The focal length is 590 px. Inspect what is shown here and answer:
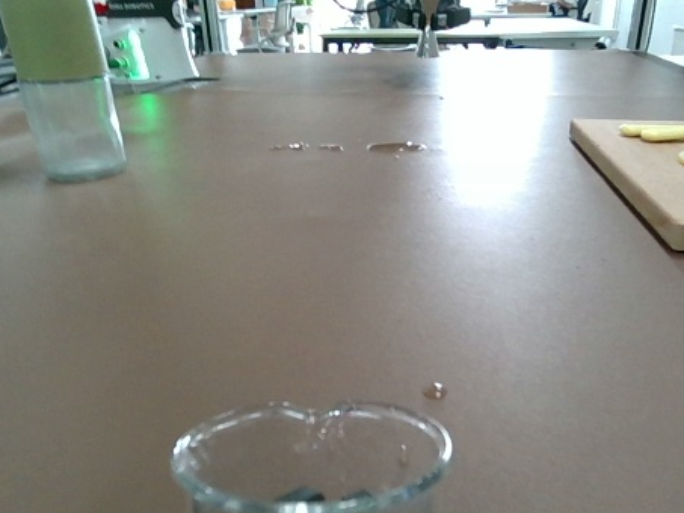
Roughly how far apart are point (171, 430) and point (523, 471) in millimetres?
124

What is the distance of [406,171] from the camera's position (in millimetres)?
521

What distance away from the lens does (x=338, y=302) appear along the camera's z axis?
29.8cm

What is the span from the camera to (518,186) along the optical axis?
47.2cm

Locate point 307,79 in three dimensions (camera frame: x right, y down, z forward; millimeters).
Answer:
(-64, -338, 1139)

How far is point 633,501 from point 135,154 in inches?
22.18

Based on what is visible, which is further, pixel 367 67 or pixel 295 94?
pixel 367 67

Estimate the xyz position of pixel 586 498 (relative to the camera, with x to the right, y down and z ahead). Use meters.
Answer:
(0.076, 0.075, 0.172)

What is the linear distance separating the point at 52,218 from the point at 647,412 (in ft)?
1.34

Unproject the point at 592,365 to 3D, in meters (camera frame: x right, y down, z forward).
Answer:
(0.105, 0.046, 0.236)

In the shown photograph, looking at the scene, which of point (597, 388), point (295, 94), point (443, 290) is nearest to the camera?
point (597, 388)

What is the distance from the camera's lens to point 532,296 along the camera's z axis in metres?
0.29

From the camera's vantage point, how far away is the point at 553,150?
0.57 metres

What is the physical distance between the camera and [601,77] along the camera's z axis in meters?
1.06

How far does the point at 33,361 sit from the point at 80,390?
0.04m

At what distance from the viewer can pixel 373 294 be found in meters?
0.30

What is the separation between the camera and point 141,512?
178 mm

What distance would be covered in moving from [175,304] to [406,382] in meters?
0.13

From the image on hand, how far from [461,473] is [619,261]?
0.20 metres

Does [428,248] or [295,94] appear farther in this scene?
[295,94]

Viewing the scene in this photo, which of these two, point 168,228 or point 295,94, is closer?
point 168,228

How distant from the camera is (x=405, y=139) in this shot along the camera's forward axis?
63.7cm

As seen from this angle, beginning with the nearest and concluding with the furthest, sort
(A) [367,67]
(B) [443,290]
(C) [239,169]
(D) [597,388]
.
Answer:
1. (D) [597,388]
2. (B) [443,290]
3. (C) [239,169]
4. (A) [367,67]
